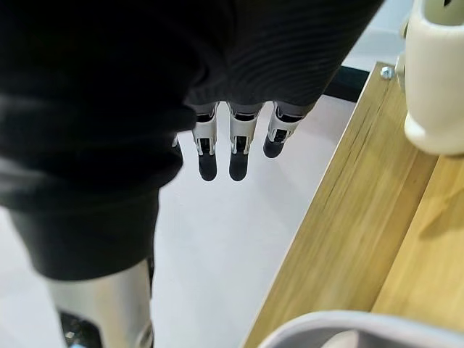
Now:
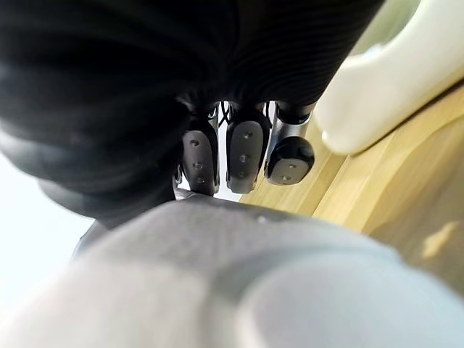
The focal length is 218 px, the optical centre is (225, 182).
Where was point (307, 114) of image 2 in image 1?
on the gripper
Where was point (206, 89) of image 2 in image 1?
on the gripper
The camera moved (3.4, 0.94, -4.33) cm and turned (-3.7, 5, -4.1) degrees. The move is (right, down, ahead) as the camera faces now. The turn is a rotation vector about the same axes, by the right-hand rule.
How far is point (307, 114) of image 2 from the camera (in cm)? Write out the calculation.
Same point in image 1: it moves with the camera, so can't triangulate
Depth ~ 9.6 cm
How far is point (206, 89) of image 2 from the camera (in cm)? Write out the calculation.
Same point in image 1: it moves with the camera, so can't triangulate
Depth ~ 7.0 cm
